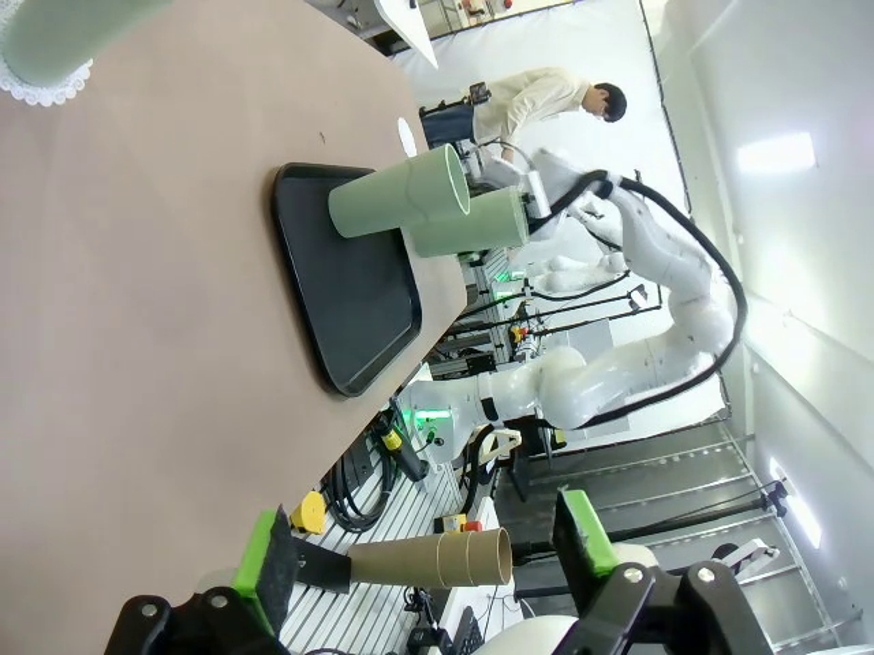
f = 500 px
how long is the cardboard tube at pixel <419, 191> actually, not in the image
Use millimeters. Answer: 162 millimeters
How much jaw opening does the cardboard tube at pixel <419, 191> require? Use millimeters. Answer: 70 millimeters
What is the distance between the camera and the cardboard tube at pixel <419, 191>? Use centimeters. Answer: 52.2 centimeters
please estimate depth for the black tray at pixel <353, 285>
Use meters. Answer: 0.610 meters
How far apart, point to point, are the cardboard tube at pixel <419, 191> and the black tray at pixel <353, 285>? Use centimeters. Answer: 15.4 centimeters
